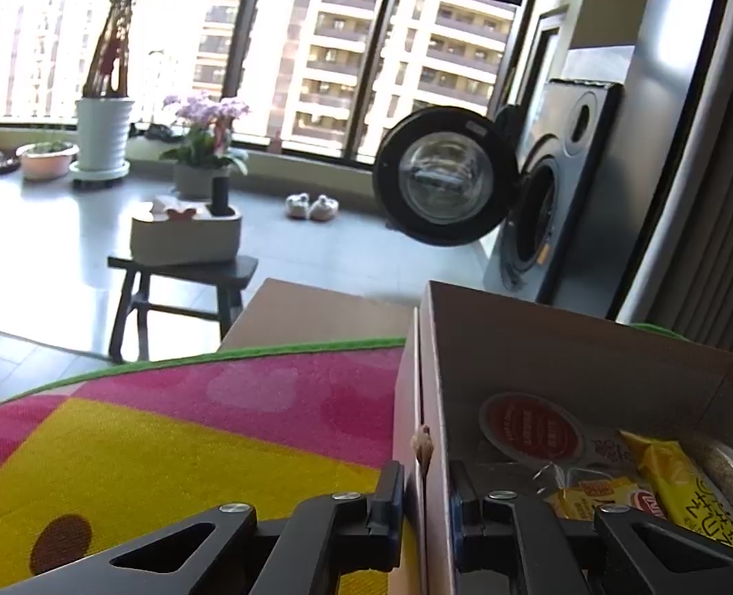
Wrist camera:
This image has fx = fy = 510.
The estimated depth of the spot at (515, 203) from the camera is 1717 mm.
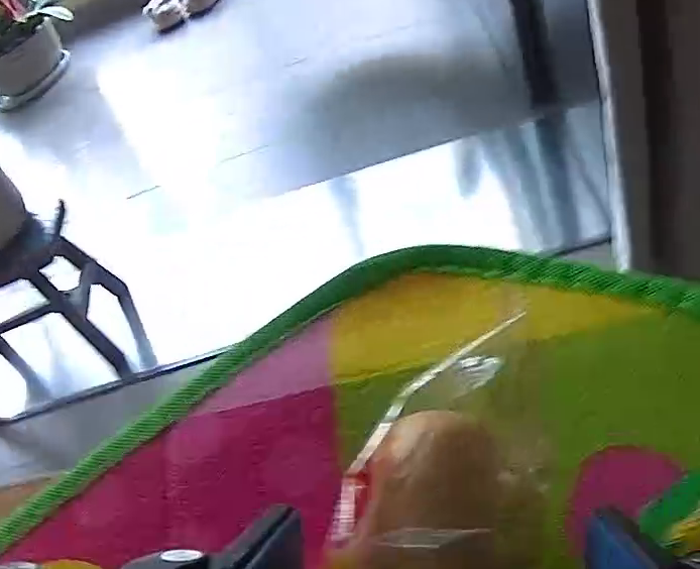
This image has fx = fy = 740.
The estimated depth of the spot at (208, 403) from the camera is 276 mm.
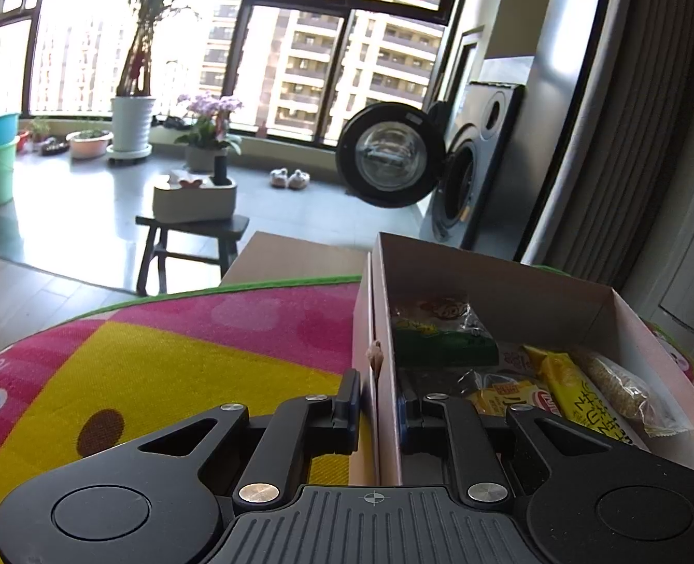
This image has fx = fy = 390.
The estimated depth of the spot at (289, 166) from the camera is 2518 mm.
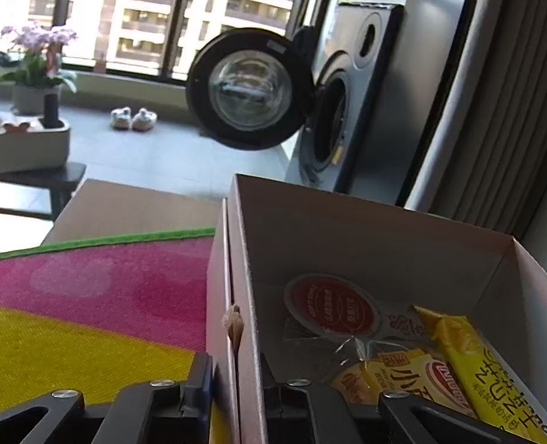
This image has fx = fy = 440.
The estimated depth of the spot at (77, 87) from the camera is 2330 mm.
